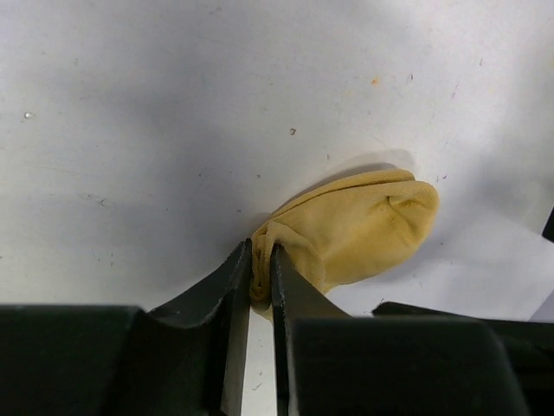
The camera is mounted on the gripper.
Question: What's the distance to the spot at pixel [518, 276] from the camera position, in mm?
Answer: The depth is 399 mm.

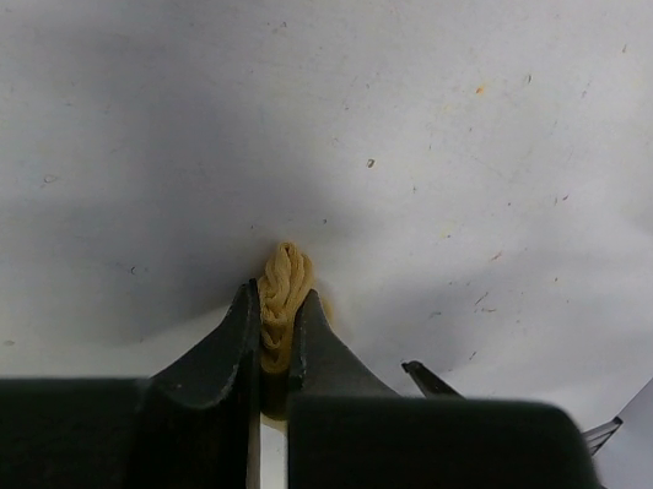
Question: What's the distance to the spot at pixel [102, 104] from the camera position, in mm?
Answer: The depth is 99 mm.

